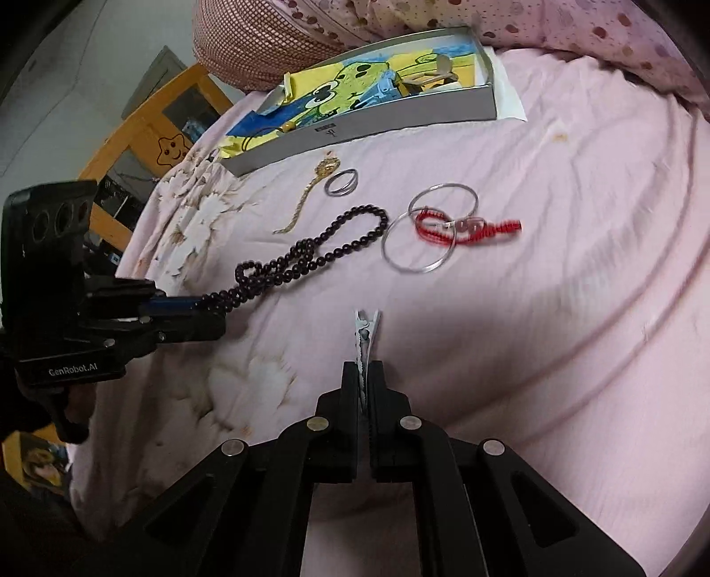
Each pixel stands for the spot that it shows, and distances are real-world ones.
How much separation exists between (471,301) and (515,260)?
3.2 cm

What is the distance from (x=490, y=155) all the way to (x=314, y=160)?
0.556ft

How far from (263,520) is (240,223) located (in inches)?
10.27

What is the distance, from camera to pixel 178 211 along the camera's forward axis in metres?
0.36

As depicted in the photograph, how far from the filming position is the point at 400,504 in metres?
0.09

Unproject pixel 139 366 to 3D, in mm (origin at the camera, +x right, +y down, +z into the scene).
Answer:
(-240, 74, 223)

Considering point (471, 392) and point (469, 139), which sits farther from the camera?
point (469, 139)

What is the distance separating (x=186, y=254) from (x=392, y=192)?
10.06 inches

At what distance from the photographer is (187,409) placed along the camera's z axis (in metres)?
0.17

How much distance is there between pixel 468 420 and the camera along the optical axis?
9.6cm

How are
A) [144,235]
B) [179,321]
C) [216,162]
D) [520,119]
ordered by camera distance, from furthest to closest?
[144,235], [216,162], [520,119], [179,321]

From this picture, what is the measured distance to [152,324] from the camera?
0.12 metres

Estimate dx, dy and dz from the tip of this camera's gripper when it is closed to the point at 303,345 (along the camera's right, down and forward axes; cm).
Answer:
(-3.1, -1.0, 2.3)

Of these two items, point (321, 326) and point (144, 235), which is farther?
point (144, 235)

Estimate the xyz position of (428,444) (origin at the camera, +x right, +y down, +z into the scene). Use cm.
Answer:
(2.0, 4.1, 6.8)

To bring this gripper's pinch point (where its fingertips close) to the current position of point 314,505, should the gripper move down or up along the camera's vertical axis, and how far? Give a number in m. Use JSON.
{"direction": "down", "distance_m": 0.063}

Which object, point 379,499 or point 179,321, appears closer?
point 379,499

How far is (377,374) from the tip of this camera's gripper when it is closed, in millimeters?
23

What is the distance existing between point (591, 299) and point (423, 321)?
8.4 centimetres

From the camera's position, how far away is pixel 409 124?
20.8 centimetres

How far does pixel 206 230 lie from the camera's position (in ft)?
0.93

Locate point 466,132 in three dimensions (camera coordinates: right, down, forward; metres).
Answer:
(0.088, -0.134, 0.176)

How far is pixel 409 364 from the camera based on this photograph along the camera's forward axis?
0.397 feet

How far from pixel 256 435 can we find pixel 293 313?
79 millimetres

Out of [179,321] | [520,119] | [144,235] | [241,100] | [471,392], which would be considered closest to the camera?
[471,392]

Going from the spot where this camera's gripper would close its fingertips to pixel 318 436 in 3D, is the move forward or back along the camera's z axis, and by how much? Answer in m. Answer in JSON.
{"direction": "back", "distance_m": 0.057}

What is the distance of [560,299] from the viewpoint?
0.322 ft
